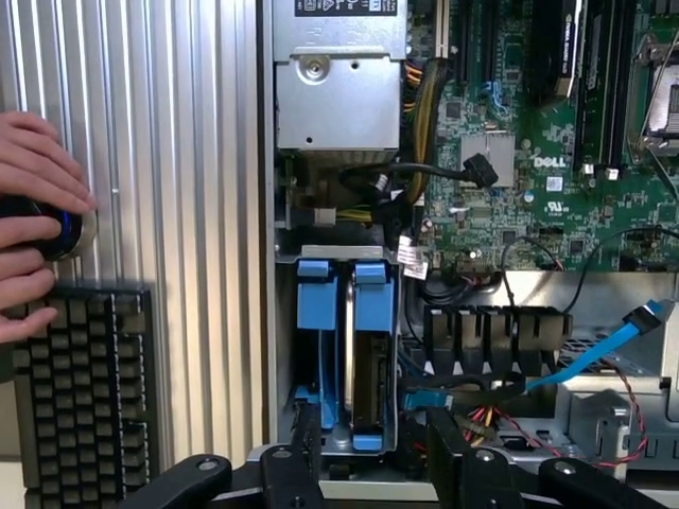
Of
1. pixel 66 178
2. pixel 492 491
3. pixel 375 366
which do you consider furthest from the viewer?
pixel 66 178

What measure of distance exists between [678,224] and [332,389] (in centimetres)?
32.9

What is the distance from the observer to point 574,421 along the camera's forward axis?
288 millimetres

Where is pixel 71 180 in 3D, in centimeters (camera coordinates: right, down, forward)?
(-23.2, -6.8, 35.8)

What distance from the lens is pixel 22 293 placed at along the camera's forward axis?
12.81 inches

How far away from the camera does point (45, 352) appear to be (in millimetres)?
378

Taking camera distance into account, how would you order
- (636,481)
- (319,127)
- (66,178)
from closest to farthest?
(319,127)
(636,481)
(66,178)

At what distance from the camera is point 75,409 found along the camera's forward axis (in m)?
0.39

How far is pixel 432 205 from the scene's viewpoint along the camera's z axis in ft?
1.18

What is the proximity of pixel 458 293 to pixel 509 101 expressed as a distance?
0.546 ft

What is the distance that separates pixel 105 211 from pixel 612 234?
460 millimetres

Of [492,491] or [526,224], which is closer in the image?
[492,491]

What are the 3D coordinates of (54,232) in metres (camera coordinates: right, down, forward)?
(-0.241, -0.023, 0.351)

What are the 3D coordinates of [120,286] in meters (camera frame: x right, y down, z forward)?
(-0.212, 0.027, 0.403)

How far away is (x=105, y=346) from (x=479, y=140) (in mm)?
371

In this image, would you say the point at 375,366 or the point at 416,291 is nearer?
the point at 375,366

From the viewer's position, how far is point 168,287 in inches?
15.85

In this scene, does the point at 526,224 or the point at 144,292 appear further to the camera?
the point at 144,292

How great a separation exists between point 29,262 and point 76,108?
15.3cm

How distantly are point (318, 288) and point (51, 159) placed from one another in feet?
0.90

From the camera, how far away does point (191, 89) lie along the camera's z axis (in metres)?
0.38

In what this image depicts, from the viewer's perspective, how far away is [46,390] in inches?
15.08

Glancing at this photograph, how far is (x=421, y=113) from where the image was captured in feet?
0.89
